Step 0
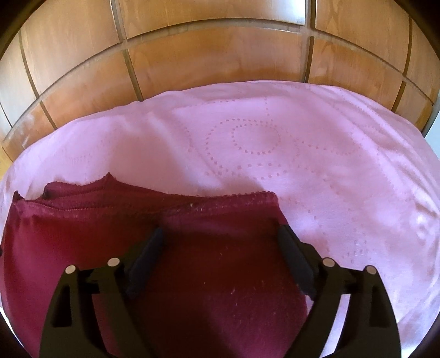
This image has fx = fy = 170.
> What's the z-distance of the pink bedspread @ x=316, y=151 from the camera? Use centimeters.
17.4 cm
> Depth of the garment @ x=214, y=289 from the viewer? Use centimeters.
9.0 cm
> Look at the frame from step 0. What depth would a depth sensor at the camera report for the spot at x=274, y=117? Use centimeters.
20.8 cm
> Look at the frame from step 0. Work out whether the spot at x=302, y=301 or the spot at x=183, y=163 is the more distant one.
The spot at x=183, y=163
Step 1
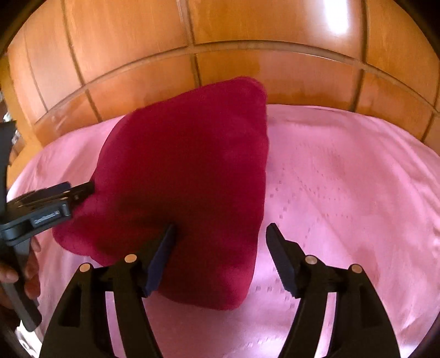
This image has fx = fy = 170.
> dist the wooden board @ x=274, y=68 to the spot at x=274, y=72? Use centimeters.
0.9 cm
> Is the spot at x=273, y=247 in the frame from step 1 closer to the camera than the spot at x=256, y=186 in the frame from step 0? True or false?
True
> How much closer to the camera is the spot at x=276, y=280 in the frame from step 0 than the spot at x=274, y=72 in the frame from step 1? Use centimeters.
20.4 cm
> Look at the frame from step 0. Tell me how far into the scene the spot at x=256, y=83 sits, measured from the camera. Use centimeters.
29.3 cm
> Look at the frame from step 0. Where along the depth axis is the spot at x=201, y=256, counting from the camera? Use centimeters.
10.7 cm
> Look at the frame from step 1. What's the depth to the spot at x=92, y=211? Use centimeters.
12.7 cm
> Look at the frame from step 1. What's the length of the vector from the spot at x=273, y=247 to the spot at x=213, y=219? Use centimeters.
4.3 cm
